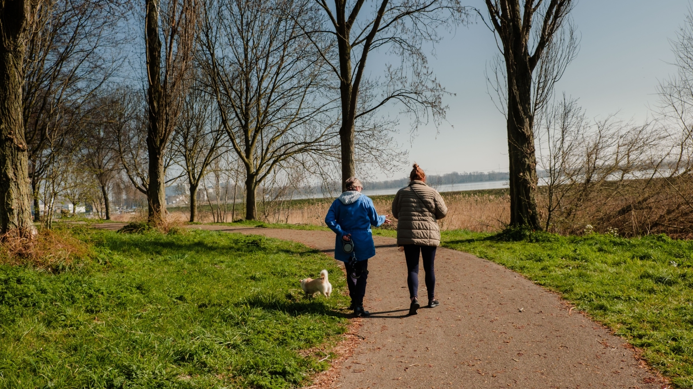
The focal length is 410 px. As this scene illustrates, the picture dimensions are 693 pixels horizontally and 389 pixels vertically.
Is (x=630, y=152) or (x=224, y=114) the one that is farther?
(x=224, y=114)

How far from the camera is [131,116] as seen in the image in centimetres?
2747

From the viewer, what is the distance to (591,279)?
654cm

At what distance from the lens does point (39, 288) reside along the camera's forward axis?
207 inches

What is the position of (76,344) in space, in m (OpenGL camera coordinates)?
(-2.64, -1.46, -4.00)

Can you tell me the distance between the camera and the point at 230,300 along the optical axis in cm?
577

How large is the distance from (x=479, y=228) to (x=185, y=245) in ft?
37.7

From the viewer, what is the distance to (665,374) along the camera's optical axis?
139 inches

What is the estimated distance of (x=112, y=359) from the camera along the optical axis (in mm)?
3605

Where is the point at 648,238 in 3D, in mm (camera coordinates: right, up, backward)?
(7027, -1015, -9516)

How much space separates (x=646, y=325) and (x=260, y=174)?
20598 mm

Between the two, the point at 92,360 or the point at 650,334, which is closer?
the point at 92,360

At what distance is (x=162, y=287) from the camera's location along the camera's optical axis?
621 centimetres

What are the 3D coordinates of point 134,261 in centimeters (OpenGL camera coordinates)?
(-400, -126, -772)

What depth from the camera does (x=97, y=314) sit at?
4984 mm

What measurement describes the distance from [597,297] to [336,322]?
3.66 metres

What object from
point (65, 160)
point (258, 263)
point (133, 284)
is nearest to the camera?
point (133, 284)

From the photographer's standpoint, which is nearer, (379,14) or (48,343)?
(48,343)

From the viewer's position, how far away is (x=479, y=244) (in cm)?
1097

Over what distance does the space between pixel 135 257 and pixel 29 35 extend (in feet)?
15.4

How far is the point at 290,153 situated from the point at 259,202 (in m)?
9.06

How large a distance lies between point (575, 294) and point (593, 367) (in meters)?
2.44

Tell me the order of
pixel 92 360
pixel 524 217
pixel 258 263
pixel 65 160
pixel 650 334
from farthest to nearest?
pixel 65 160, pixel 524 217, pixel 258 263, pixel 650 334, pixel 92 360
